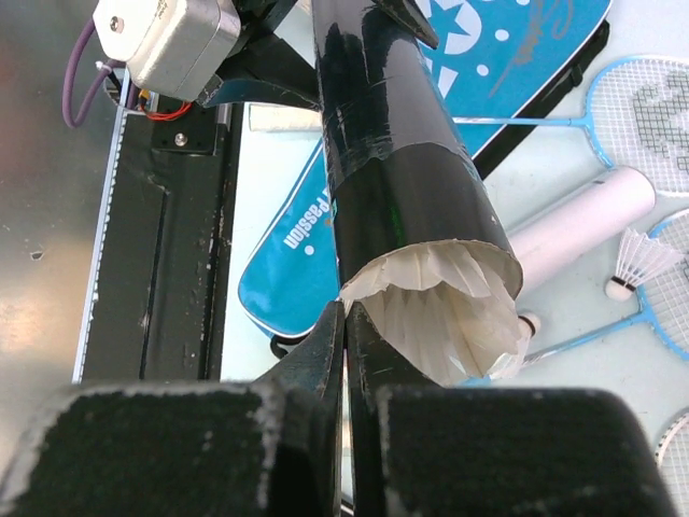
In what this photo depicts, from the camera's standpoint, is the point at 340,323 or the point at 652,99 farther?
the point at 652,99

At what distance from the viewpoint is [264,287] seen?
1.467ft

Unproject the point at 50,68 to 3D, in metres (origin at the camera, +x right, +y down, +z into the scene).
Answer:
(-0.363, -0.234, 0.505)

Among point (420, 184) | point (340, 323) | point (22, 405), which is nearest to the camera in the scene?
point (340, 323)

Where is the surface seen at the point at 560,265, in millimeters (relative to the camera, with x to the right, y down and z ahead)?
(221, 5, 439)

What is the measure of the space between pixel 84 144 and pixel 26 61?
0.134 m

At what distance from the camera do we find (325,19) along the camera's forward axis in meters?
0.242

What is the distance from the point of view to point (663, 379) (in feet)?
1.545

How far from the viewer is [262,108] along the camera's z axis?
1.530 ft

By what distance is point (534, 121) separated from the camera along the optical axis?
513 millimetres

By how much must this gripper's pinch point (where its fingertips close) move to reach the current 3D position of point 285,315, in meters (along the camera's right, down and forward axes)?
(-0.065, 0.040, 0.293)

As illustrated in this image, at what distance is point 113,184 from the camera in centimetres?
47.7

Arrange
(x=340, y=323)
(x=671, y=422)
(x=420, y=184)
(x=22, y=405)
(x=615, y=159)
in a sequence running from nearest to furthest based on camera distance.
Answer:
(x=340, y=323) < (x=420, y=184) < (x=22, y=405) < (x=671, y=422) < (x=615, y=159)

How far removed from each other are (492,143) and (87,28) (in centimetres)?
44.5

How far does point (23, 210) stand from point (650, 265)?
0.696m

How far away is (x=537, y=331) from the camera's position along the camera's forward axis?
1.514ft

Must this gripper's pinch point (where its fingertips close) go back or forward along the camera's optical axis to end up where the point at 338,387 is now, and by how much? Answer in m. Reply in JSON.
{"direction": "back", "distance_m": 0.070}

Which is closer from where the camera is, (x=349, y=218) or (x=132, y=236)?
(x=349, y=218)

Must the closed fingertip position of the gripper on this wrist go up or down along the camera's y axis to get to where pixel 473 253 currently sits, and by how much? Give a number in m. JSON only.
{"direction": "up", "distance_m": 0.019}

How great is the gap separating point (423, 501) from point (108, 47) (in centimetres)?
18.1

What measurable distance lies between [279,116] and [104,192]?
0.217 meters

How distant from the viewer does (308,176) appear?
48.3cm

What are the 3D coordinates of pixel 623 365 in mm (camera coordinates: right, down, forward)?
(311, 119, 472)

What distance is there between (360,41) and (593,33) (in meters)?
0.491

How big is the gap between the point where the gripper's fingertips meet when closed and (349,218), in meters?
0.034

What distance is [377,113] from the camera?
0.177 meters

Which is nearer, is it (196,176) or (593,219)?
(593,219)
